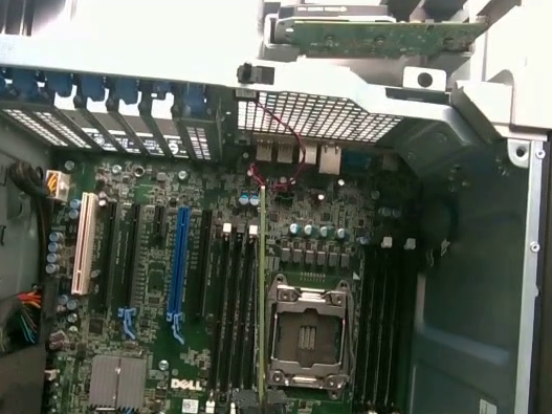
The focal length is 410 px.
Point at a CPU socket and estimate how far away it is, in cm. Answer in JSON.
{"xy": [309, 319], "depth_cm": 35.6}
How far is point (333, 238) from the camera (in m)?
0.362
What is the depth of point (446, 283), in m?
0.316
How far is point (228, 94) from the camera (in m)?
0.263
